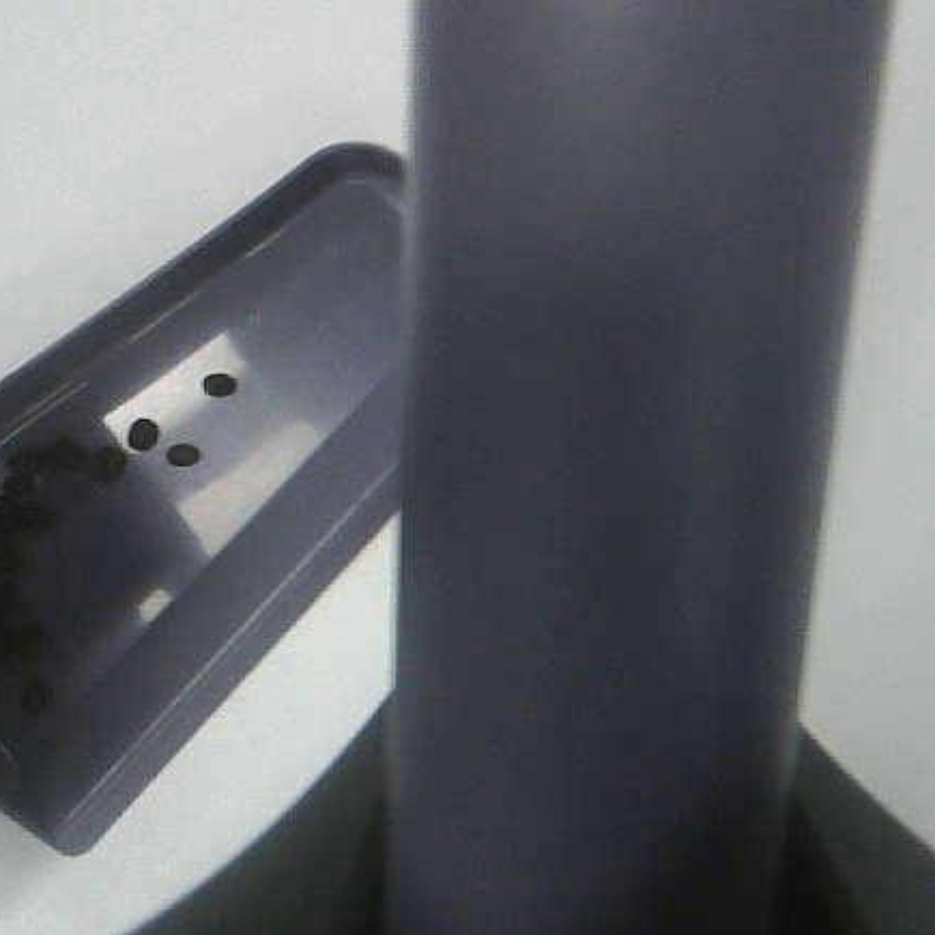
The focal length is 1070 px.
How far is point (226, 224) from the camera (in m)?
0.344
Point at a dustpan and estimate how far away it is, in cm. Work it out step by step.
Pixel: (166, 559)
Edge pixels: (49, 348), (319, 594)
Size in pixels = sqrt((319 - 49)**2 + (594 - 348)**2) = 365 px
Physical size ~ 11.3 cm
Distance = focal length * physical size / size in pixels = 1070 * 11.3 / 365 = 33.1 cm
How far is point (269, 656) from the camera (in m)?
0.321
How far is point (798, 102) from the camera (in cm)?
6.8
